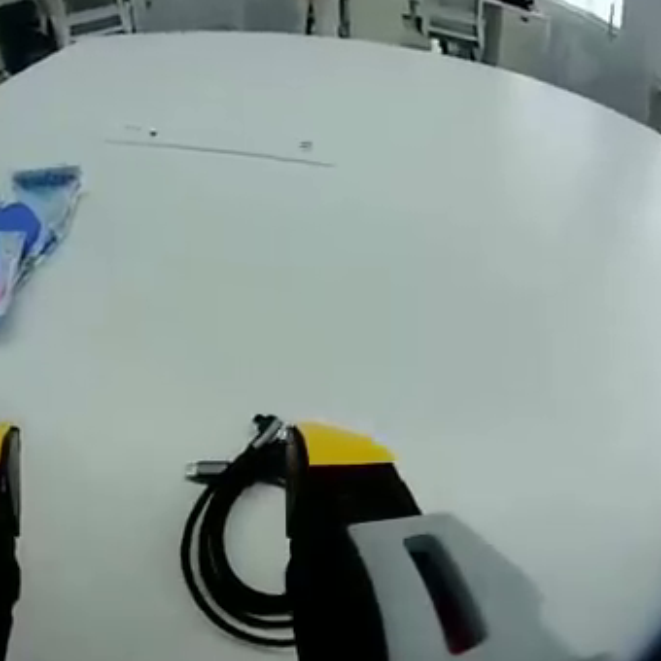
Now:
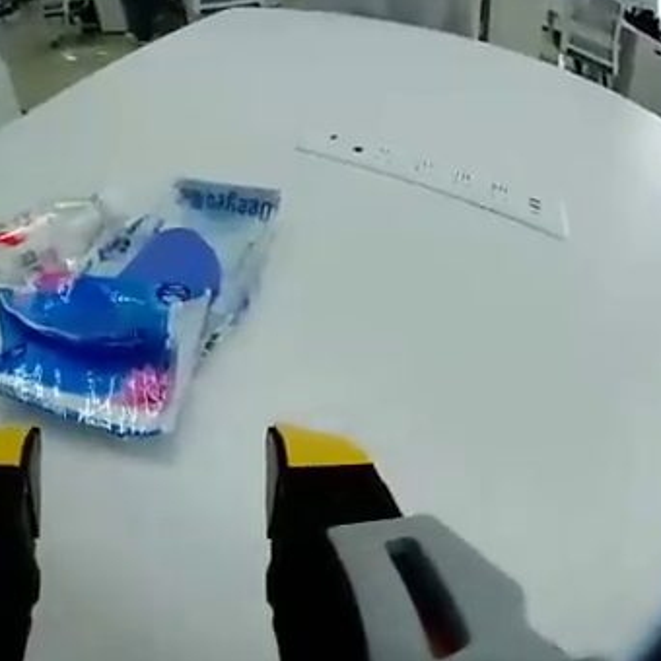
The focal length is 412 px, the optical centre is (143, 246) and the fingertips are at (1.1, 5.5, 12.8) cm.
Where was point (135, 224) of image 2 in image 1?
out of view
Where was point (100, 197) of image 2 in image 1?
out of view
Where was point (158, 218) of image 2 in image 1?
[0, 200]
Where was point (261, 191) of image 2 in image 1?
[66, 168]
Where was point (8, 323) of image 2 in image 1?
out of view
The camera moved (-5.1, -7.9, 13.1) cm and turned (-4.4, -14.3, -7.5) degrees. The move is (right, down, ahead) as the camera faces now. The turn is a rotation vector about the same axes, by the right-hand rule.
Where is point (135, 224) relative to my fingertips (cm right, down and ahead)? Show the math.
Match in image 1: out of view, so can't triangulate
Depth ≈ 35.0 cm
Right of the camera = (x − centre x) × depth / focal length = (135 − 143) × 35.0 / 412 = -0.7 cm
Down from the camera = (y − centre y) × depth / focal length = (224 − 246) × 35.0 / 412 = -1.9 cm
Offset = (right, down, depth) − fingertips = (-0.7, -1.9, 35.0) − (1.1, 5.5, 12.8) = (-1.8, -7.4, 22.2) cm
Would the fingertips close on that exact spot? no
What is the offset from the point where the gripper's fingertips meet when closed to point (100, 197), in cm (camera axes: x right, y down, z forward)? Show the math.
Match in image 1: out of view, so can't triangulate
Depth ≈ 33.3 cm
Right of the camera = (x − centre x) × depth / focal length = (100 − 143) × 33.3 / 412 = -3.5 cm
Down from the camera = (y − centre y) × depth / focal length = (197 − 246) × 33.3 / 412 = -4.0 cm
Offset = (right, down, depth) − fingertips = (-3.5, -4.0, 33.3) − (1.1, 5.5, 12.8) = (-4.6, -9.5, 20.5) cm
Would the fingertips close on that exact spot? no
